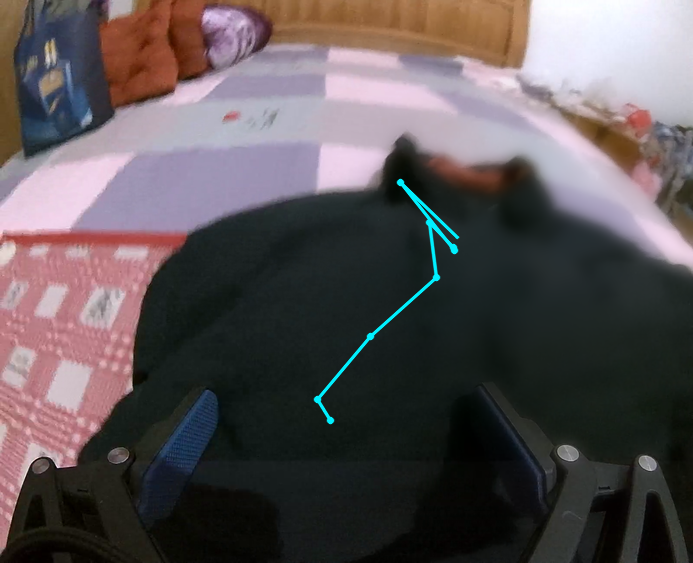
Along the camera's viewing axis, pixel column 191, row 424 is 7.8 centimeters out.
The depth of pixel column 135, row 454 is 5.4 centimeters.
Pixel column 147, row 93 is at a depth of 38.6 centimeters.
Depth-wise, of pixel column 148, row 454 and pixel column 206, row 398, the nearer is pixel column 148, row 454.
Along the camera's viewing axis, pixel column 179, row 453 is 6.8 centimeters out.
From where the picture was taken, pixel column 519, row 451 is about 6.1 centimeters away.
